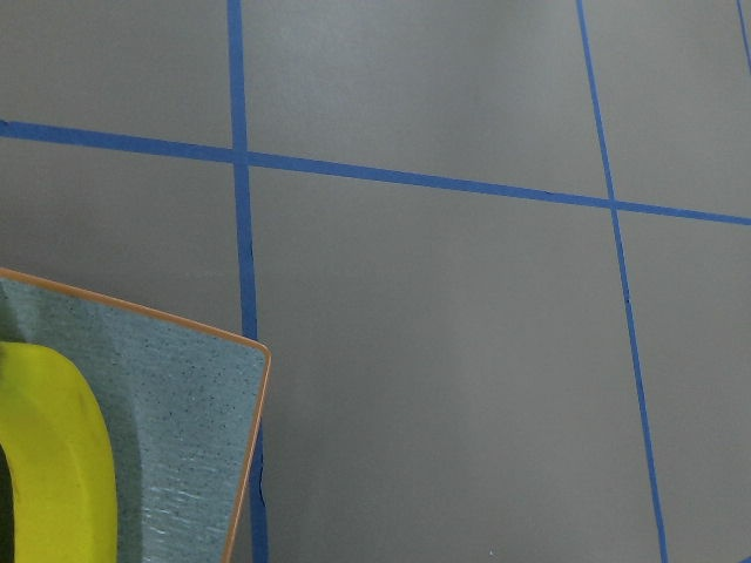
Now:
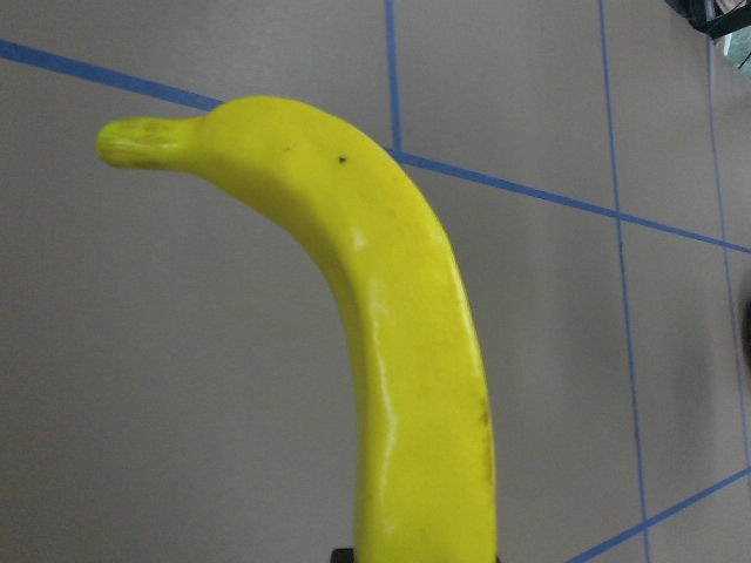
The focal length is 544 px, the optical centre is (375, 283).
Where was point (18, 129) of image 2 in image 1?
[400, 229]
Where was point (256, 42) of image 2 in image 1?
[514, 137]
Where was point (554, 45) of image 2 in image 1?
[711, 85]
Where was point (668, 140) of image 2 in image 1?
out of view
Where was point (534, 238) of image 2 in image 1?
[718, 257]
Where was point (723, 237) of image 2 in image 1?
out of view
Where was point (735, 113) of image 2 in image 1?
out of view
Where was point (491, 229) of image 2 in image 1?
[685, 254]
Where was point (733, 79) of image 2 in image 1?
out of view
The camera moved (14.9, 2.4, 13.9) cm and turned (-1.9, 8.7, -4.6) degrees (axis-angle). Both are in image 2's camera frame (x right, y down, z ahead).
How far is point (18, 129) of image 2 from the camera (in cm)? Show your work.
Same point in image 1: (400, 229)
Lens distortion: small
Without the rotation = (400, 229) rotated by (1.9, -8.7, 4.6) degrees = (322, 209)
Parallax in x = 322 - 18 = 304 px
Pixels from centre = 322 - 375 = -53 px
Depth = (focal length × move right - pixels from centre × move ahead) / parallax = (544 × 14.9 - (-53) × 13.9) / 304 = (8105.6 - (-736.7)) / 304 = 8842.3 / 304 = 29.1 cm
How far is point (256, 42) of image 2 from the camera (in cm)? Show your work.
Same point in image 1: (514, 137)
Lens distortion: small
Without the rotation = (514, 137) rotated by (1.9, -8.7, 4.6) degrees = (441, 130)
Parallax in x = 441 - 256 = 185 px
Pixels from centre = 441 - 375 = 66 px
Depth = (focal length × move right - pixels from centre × move ahead) / parallax = (544 × 14.9 - 66 × 13.9) / 185 = (8105.6 - 917.4) / 185 = 7188.2 / 185 = 38.9 cm
